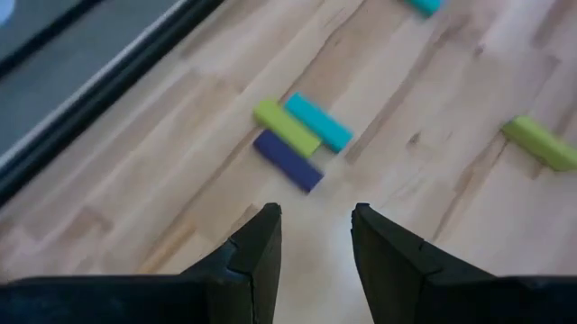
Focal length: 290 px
Give the depth of the point at (503, 125) relative to the camera. (Unit: cm) Round it.

32

For this image, determine the depth of the point at (13, 163). (Unit: cm) Round it.

28

From where this photo was taken, how far away is the point at (73, 181) in cm? Round it.

29

